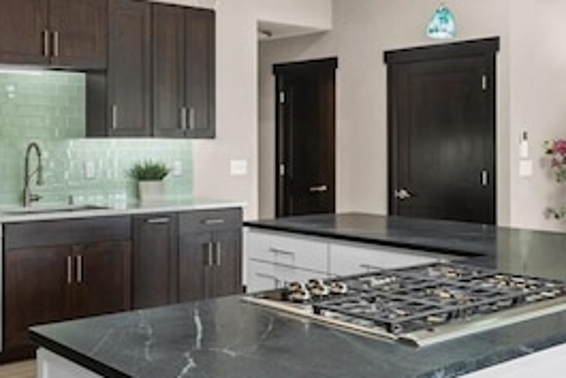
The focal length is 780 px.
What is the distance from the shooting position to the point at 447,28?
14.2 feet

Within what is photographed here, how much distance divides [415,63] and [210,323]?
5.01 meters

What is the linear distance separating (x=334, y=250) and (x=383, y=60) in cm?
348

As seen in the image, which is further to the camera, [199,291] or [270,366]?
[199,291]

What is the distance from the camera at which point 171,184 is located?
6065 mm

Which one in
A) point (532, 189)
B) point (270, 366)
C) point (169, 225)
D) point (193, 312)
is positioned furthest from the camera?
point (532, 189)

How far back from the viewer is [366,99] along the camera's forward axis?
22.9 ft

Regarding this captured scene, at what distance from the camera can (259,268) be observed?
4.03m

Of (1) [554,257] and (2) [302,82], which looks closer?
(1) [554,257]

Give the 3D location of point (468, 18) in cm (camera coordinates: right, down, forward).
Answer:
(141, -133, 628)

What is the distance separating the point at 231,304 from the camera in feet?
7.15

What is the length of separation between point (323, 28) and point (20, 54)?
3215 millimetres

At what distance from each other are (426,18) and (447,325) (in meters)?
4.93

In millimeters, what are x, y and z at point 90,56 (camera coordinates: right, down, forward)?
(-1289, -889, 5073)

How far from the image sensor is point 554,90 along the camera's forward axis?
6588 millimetres

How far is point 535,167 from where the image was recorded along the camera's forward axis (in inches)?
253

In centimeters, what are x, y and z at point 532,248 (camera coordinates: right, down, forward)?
(100, 24, 340)

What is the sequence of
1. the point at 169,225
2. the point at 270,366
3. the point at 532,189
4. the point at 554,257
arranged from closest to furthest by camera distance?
the point at 270,366 < the point at 554,257 < the point at 169,225 < the point at 532,189

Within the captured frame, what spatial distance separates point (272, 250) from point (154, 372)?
245 centimetres

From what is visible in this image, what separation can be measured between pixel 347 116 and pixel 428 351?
550cm

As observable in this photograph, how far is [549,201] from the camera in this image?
6.61 m

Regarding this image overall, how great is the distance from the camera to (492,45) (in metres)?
6.17

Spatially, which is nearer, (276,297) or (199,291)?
(276,297)
